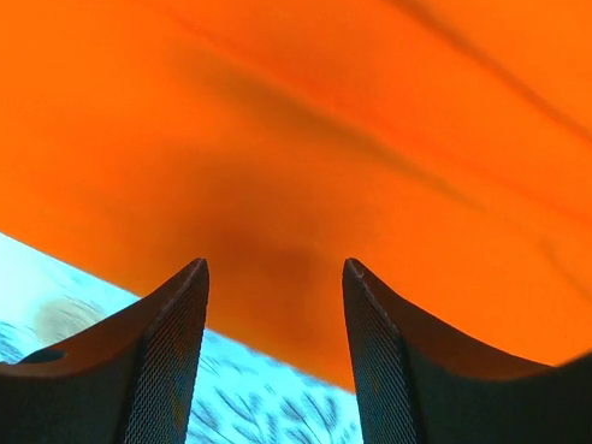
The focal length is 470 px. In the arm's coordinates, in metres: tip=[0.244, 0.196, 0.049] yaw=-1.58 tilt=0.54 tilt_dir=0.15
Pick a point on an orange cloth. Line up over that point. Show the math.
Orange cloth: at (273, 95)
Going straight down, the gripper lands at: (284, 225)
Error right in the picture: about -0.004 m
Error up in the picture: about 0.050 m
Picture right, in the arm's axes = (cos(yaw), sin(yaw)) = (cos(-1.58), sin(-1.58)) = (-0.009, -1.000)
Picture up, in the arm's axes = (-sin(yaw), cos(yaw)) = (1.000, -0.009)
Move = error right * picture right + error up * picture up = -0.004 * (-0.009, -1.000) + 0.050 * (1.000, -0.009) = (0.050, 0.004) m
New position = tip + move = (0.244, 0.196) + (0.050, 0.004) = (0.294, 0.200) m
Length of the move = sqrt(0.050^2 + 0.004^2) = 0.050 m
Lined up to begin with (within 0.02 m)? 0.050 >= 0.02, so no
